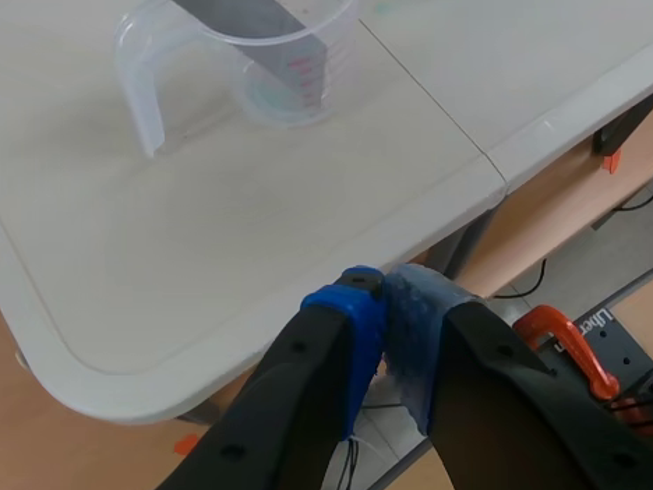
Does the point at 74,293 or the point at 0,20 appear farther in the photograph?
the point at 0,20

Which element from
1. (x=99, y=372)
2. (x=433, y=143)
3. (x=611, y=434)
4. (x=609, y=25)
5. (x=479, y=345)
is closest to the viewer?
(x=611, y=434)

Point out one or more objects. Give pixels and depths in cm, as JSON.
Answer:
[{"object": "orange clamp", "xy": [568, 346], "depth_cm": 47.7}]

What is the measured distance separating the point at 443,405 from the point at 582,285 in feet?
4.51

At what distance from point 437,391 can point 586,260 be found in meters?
1.40

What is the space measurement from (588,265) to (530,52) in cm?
113.9

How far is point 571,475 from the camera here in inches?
2.53

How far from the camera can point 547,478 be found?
0.07 metres

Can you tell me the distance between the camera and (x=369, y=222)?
314mm

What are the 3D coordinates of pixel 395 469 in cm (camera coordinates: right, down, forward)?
(6.0, 19.6, 46.7)

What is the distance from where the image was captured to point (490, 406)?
0.09 meters

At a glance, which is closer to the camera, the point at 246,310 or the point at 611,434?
the point at 611,434

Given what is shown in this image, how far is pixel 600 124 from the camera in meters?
0.34

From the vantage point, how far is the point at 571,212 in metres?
0.55

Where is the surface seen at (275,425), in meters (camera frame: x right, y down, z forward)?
(-0.007, 0.024, 0.073)

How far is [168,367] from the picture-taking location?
0.28m

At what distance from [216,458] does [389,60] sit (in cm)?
32.7

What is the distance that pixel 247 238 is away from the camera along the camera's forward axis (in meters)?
0.31
